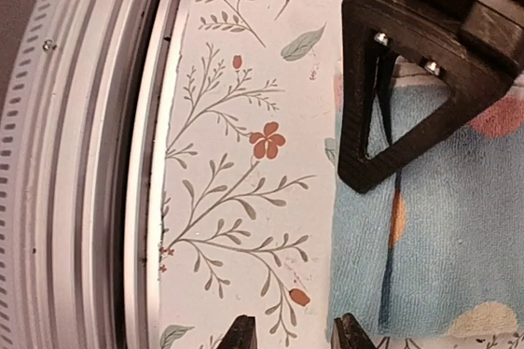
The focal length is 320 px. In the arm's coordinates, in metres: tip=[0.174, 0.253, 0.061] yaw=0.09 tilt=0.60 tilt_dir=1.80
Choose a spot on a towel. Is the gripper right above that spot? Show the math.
Towel: pixel (465, 245)
Where the gripper would land: (303, 288)
Error right in the picture ≈ 0.077 m
Error up in the picture ≈ 0.018 m
Picture right, in the arm's axes = (cos(yaw), sin(yaw)) = (cos(0.09), sin(0.09)) = (0.996, 0.090)
Picture up, in the arm's axes = (-sin(yaw), cos(yaw)) = (-0.090, 0.996)
Move = error right × picture right + error up × picture up = 0.077 × (0.996, 0.090) + 0.018 × (-0.090, 0.996) = (0.075, 0.025) m
Target = tip + move = (0.174, 0.253) + (0.075, 0.025) = (0.249, 0.278) m
Distance to move = √(0.075² + 0.025²) = 0.079 m
Lined up (within 0.02 m)? 0.079 ≥ 0.02, so no
